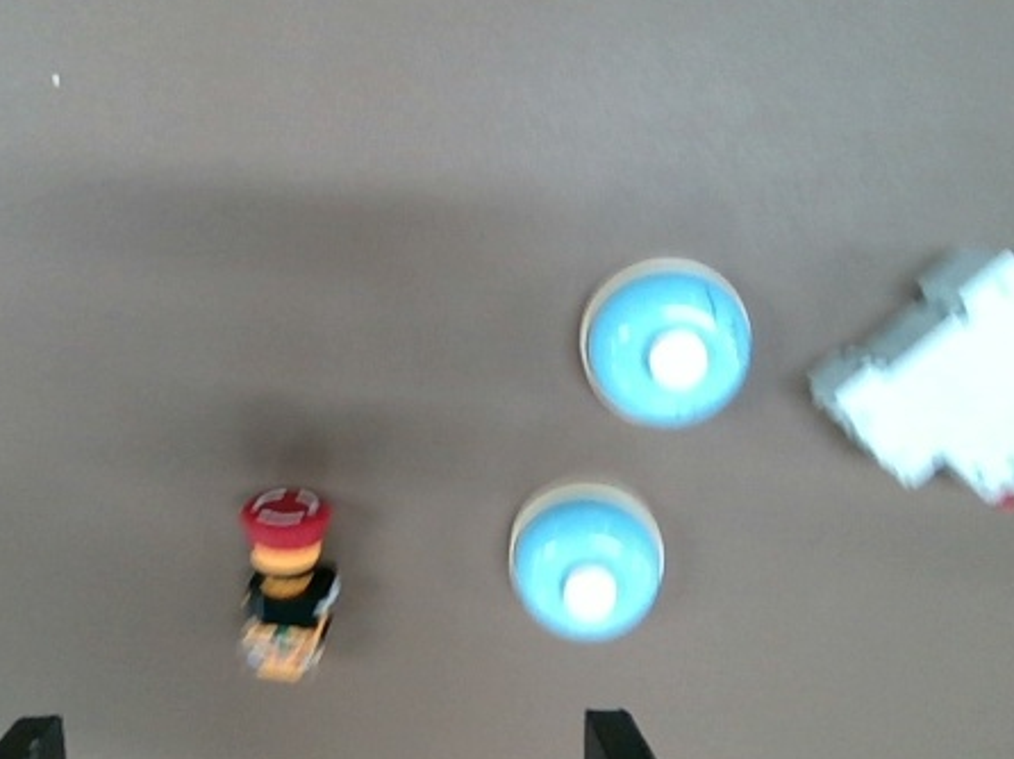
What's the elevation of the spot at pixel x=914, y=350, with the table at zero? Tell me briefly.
The spot at pixel x=914, y=350 is 34 mm above the table.
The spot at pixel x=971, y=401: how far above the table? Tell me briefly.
The spot at pixel x=971, y=401 is 37 mm above the table.
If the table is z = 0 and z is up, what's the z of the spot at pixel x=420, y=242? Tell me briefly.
Relative to the table, the height of the spot at pixel x=420, y=242 is 0 mm.
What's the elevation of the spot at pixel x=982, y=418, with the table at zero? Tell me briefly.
The spot at pixel x=982, y=418 is 37 mm above the table.
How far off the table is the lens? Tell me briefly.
The camera is 359 mm above the table.
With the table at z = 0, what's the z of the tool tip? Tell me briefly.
The fingertips are 220 mm off the table.
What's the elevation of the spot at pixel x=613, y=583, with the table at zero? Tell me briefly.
Measured up from the table, the spot at pixel x=613, y=583 is at 39 mm.
